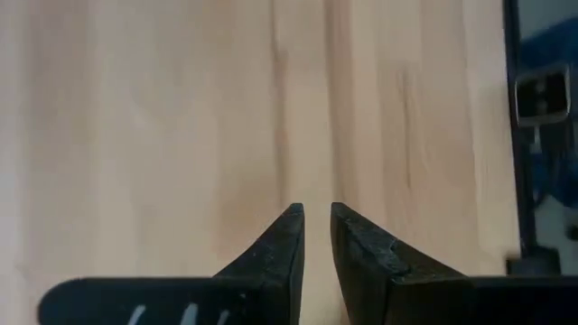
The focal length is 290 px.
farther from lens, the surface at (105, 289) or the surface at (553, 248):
The surface at (553, 248)
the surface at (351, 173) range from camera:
25.4 cm
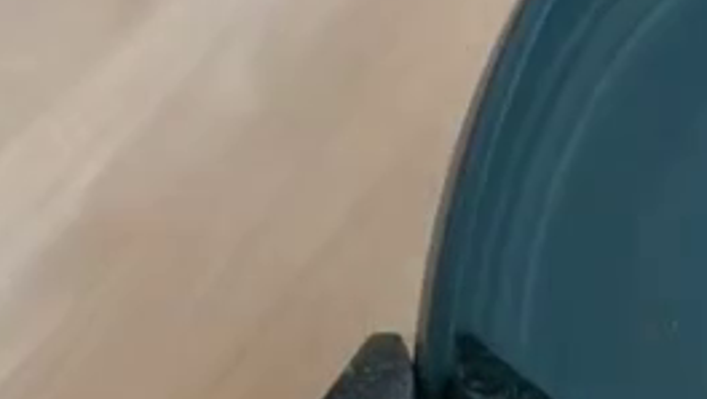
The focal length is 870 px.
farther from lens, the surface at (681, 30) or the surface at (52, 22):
The surface at (52, 22)
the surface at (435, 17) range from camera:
33.6 cm
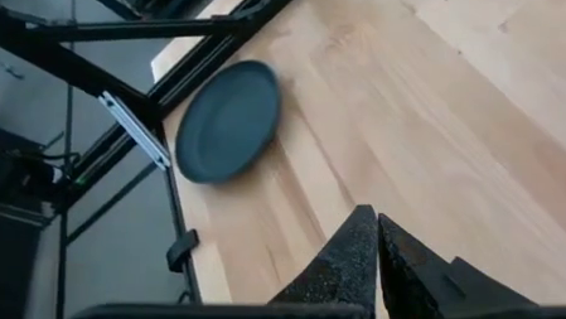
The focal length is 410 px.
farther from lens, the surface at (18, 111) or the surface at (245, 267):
The surface at (18, 111)
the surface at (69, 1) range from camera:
403.6 cm
